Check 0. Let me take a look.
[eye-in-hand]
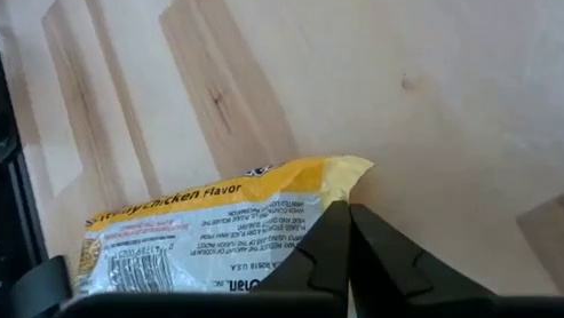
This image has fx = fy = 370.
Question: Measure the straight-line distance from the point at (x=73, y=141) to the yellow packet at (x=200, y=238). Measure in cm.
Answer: ~13.0cm

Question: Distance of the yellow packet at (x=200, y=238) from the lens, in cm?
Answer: I'd estimate 13.9cm.

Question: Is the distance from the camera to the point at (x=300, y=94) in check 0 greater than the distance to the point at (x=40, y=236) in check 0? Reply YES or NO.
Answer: NO

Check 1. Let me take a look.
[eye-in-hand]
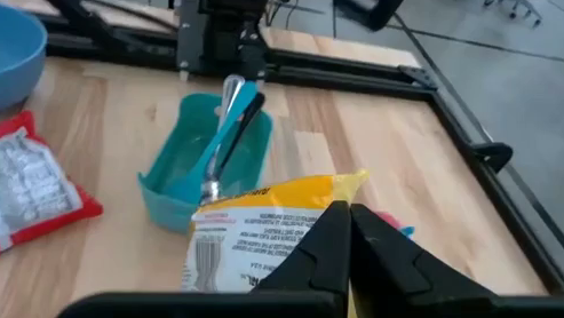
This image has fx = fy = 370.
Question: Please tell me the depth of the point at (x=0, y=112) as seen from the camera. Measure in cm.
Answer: Somewhere near 41.7cm.

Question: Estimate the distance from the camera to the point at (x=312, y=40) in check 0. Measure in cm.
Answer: It's about 13.9cm away.

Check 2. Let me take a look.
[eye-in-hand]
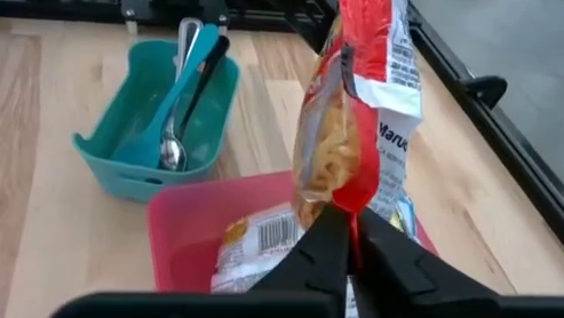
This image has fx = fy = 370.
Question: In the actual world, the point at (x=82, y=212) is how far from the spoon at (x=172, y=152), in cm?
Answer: 8.1cm

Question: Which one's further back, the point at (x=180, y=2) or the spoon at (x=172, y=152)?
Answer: It would be the point at (x=180, y=2).

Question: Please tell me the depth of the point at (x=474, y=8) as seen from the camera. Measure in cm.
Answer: It's roughly 310.7cm from the lens.

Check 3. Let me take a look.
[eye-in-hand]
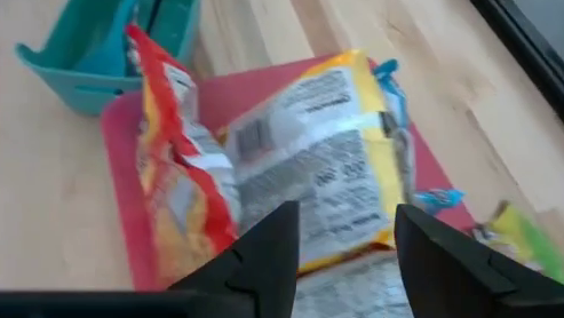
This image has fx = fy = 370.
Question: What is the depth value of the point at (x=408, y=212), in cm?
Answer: Depth: 9.3cm.

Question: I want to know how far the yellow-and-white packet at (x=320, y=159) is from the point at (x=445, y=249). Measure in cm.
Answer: About 12.4cm apart.

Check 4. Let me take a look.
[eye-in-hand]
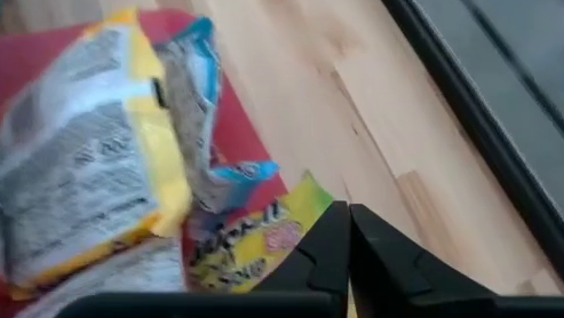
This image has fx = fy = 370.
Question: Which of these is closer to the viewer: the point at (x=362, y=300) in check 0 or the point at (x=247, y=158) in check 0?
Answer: The point at (x=362, y=300) in check 0 is nearer.

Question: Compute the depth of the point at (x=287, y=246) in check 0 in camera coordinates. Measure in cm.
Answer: 11.9cm.

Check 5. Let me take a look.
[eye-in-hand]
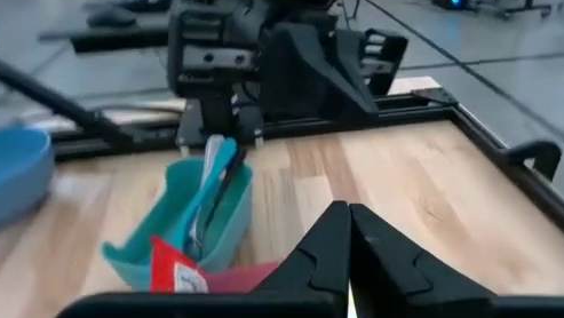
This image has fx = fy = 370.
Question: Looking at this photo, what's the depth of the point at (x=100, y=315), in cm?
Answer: It's roughly 3.6cm from the lens.

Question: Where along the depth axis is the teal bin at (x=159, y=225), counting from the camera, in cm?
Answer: That's 40.6cm.

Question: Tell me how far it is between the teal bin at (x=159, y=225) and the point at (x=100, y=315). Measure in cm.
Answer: It comes to 39.0cm.

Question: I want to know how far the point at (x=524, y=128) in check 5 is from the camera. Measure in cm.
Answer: 225.6cm, roughly.

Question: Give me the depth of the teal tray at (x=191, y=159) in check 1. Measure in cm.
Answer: It's about 42.0cm away.

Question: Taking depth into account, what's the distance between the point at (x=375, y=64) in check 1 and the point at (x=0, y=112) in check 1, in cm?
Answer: Looks like 54.8cm.

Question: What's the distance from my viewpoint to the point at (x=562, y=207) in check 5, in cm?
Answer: 38.4cm, roughly.

